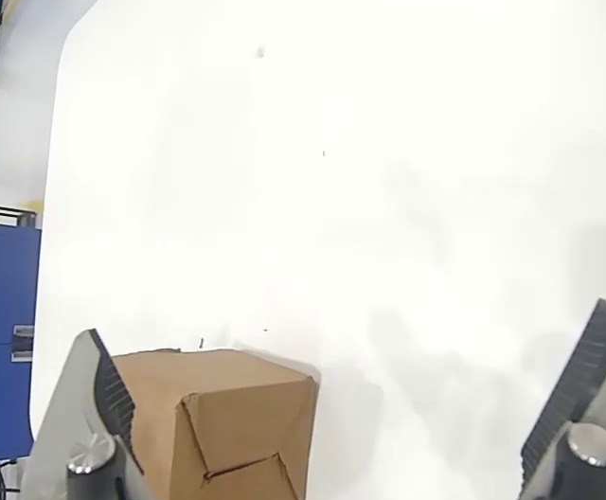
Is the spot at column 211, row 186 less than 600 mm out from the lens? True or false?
true
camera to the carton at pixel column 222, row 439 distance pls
~193 mm
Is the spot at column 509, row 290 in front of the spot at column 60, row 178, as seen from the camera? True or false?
true
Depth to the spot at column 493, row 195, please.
~185 mm
